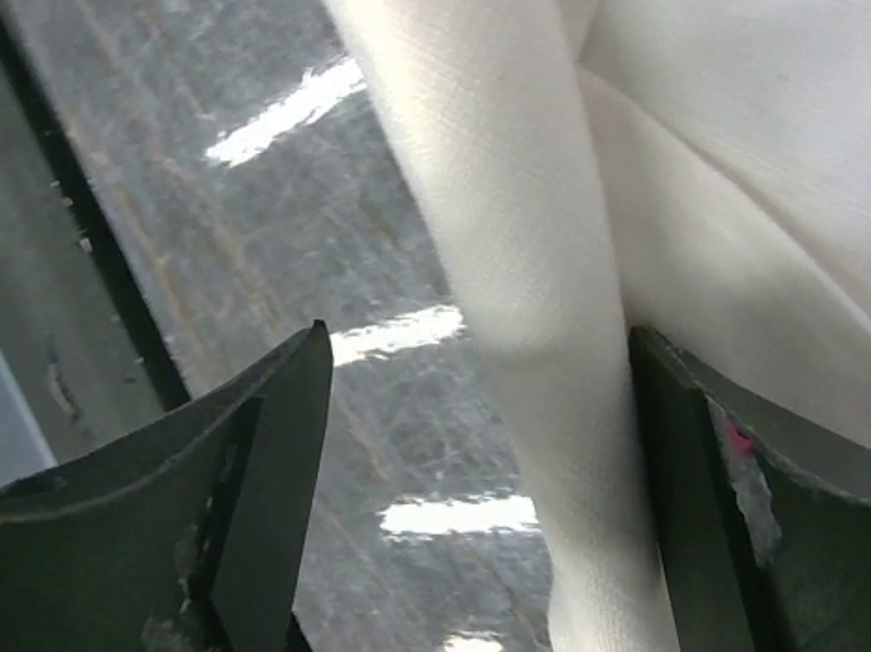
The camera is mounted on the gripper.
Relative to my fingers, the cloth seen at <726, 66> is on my right.
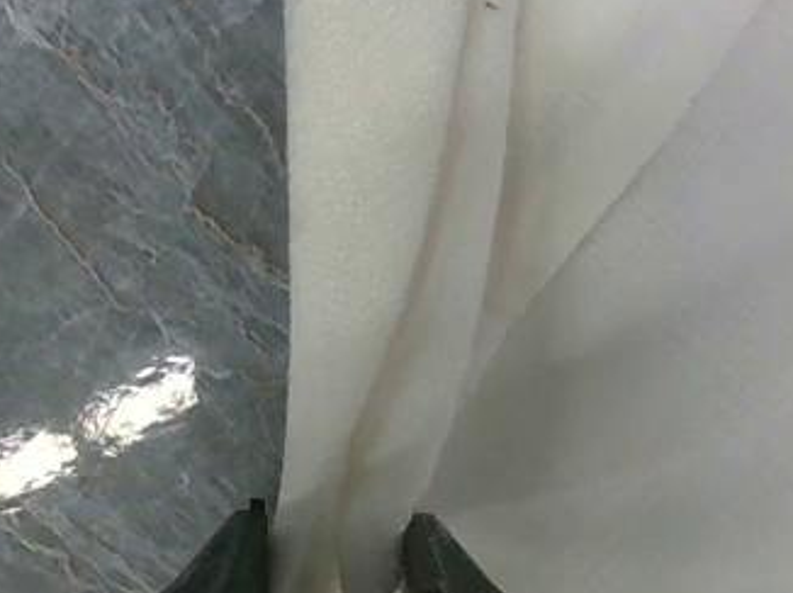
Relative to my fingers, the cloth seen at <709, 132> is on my right.
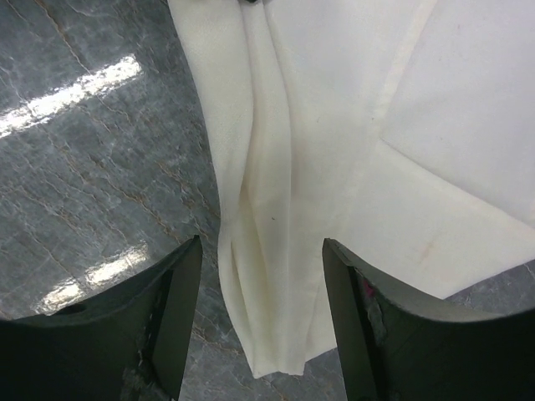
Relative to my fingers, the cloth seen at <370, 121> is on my right.
